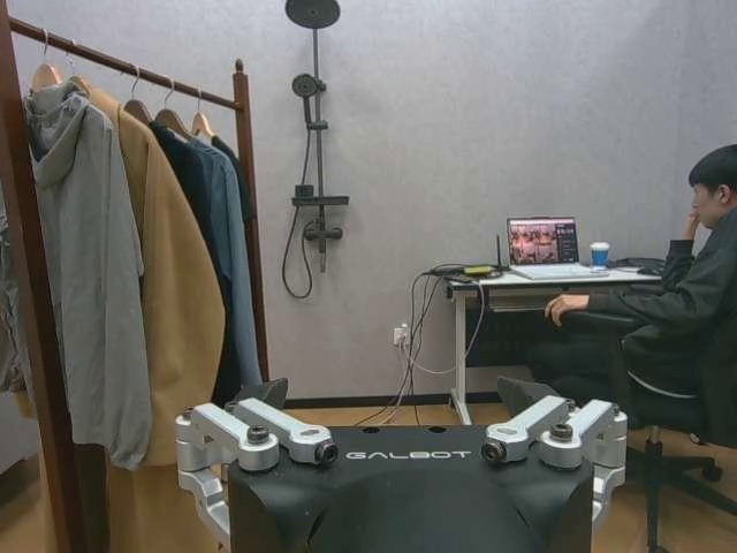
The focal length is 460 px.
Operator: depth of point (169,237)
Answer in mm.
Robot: 864 mm
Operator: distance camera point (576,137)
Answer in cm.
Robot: 226.4 cm
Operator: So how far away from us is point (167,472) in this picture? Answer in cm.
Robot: 93.5 cm
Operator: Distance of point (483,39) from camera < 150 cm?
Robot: no
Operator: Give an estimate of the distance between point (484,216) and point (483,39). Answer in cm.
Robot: 85.1 cm
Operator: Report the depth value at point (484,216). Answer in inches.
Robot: 91.1 in
